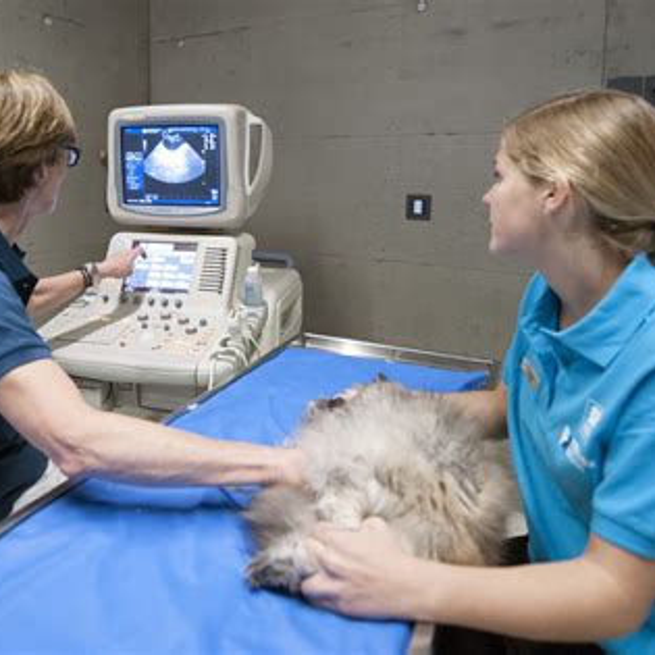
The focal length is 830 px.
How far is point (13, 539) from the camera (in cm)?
113.6
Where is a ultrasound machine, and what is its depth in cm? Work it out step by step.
Pixel: (179, 263)
Edges: (148, 408), (215, 105)
Size in the image = √((215 − 148)² + (408 − 105)²) = 310 px
Actual size ≈ 85.9 cm
Depth = focal length × actual size / size in the image = 830 × 85.9 / 310 = 230.0 cm
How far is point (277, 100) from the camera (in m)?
3.161
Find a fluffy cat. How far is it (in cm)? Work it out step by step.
Pixel: (387, 483)
Edges: (246, 510), (508, 458)
Size in the image = √((508 − 246)² + (510 − 458)²) = 267 px
Actual size ≈ 36.7 cm
Depth = focal length × actual size / size in the image = 830 × 36.7 / 267 = 114.1 cm
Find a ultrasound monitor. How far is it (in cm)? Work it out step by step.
Pixel: (188, 165)
Edges: (109, 169), (271, 161)
Size in the image = √((271 − 109)² + (169 − 161)²) = 162 px
Actual size ≈ 45.4 cm
Depth = focal length × actual size / size in the image = 830 × 45.4 / 162 = 232.6 cm
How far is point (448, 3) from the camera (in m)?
2.749
